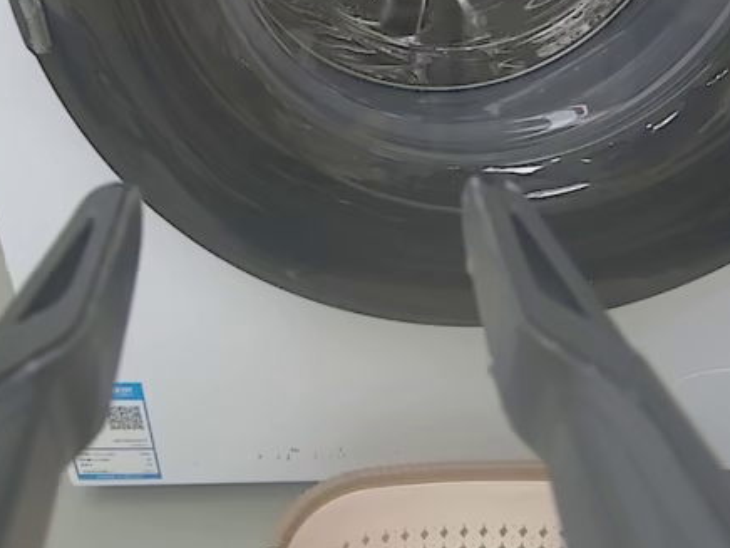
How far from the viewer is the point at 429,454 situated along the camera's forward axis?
671 millimetres

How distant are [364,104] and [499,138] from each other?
87 millimetres

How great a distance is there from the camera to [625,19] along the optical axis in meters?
0.50

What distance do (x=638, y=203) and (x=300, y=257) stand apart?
7.79 inches

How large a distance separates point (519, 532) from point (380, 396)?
0.431ft

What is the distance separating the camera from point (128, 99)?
17.26 inches

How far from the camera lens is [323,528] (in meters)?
0.54

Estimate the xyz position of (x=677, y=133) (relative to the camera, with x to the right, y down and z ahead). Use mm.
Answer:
(174, -79, 465)

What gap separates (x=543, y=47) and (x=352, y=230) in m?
0.17

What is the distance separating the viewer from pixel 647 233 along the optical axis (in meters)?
0.48

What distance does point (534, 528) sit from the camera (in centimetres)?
57.2

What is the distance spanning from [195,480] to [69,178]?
29.3cm

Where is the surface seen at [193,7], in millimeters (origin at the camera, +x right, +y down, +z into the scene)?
(-95, -146, 436)

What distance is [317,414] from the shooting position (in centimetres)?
64.1

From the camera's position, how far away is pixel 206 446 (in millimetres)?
662

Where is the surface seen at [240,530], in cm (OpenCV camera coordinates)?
(-10.2, 20.3, 69.0)

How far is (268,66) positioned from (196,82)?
5.2 cm

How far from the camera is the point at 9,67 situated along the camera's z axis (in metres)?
0.46
